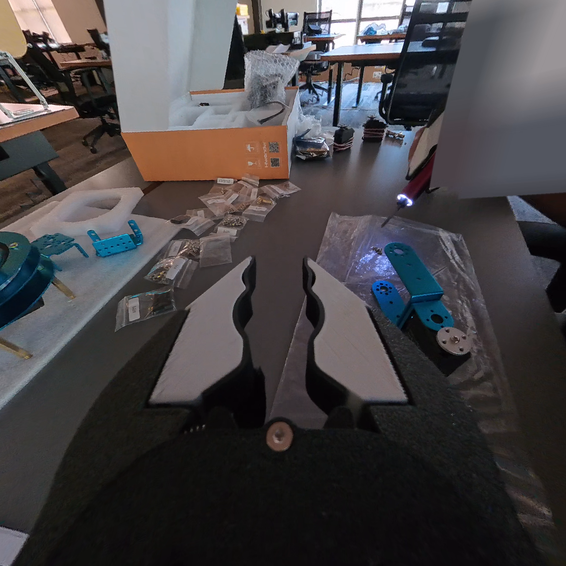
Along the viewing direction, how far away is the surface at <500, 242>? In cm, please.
Approx. 30 cm
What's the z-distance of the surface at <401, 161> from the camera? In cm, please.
Approx. 47 cm
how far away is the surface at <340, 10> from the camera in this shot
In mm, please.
Approx. 4448 mm
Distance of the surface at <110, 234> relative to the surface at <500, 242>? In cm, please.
Approx. 52 cm
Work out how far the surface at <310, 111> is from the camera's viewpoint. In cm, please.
Approx. 347 cm
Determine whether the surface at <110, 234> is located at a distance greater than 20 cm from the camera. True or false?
True
